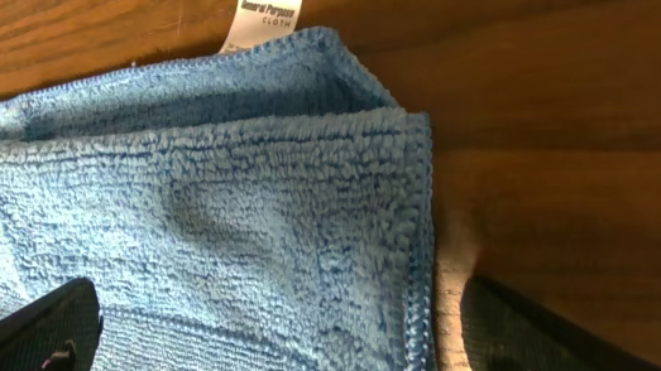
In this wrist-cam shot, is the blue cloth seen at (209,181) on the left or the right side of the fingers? Left
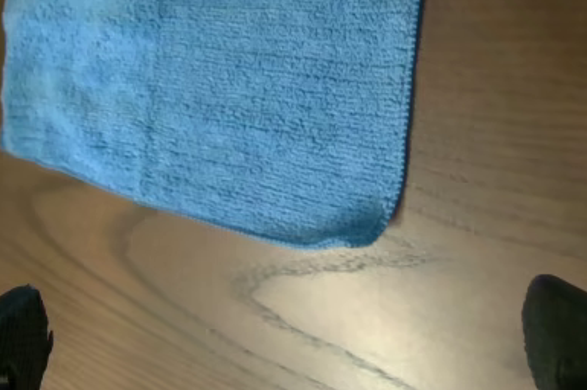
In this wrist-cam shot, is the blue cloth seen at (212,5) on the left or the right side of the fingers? Left
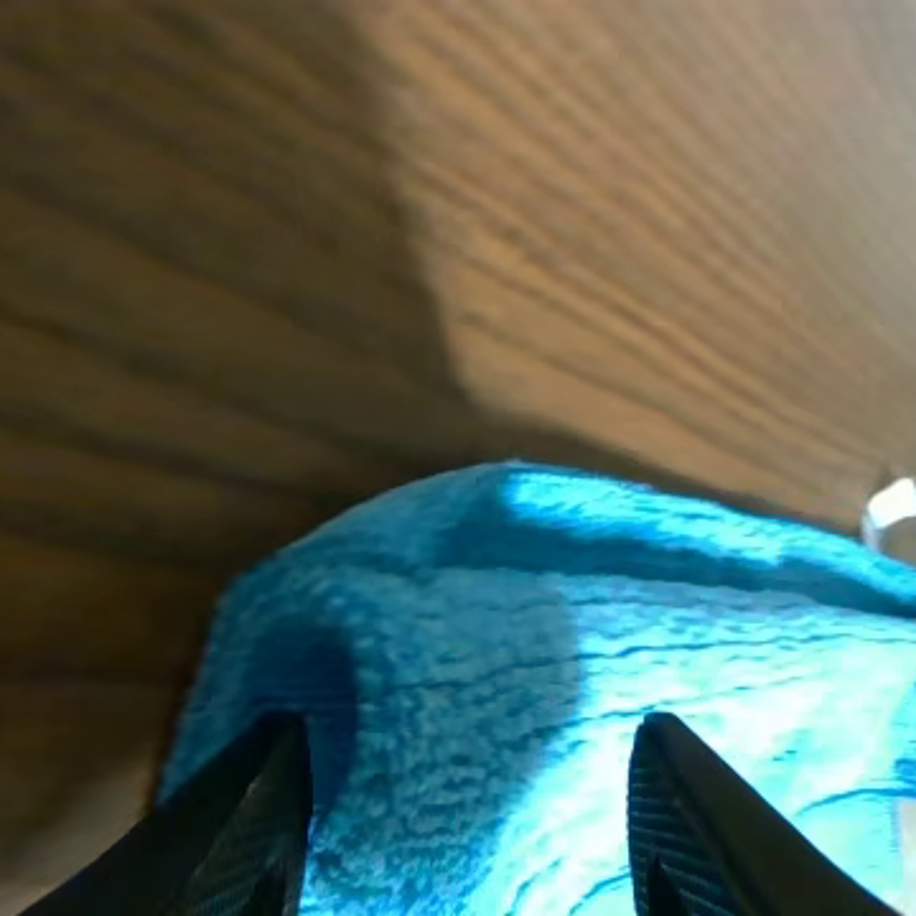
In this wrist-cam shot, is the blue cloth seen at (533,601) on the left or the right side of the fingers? Right
